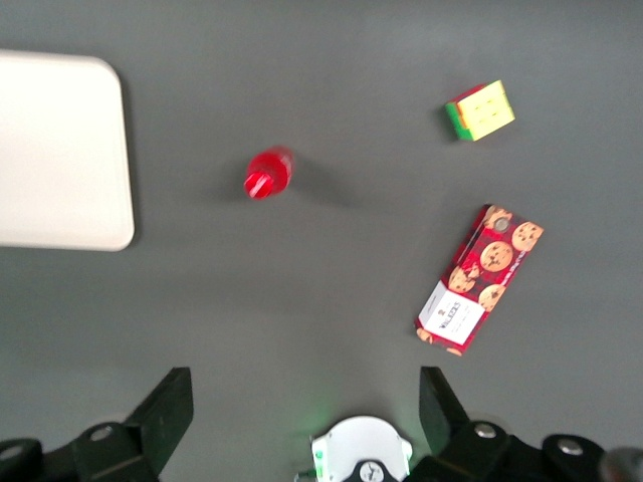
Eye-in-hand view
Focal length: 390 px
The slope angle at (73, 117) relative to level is 1°.
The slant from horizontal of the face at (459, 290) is 2°.
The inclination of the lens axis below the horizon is 72°.
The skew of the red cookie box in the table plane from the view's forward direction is 29°.
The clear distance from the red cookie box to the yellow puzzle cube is 10.7 centimeters.
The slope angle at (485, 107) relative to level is 2°.
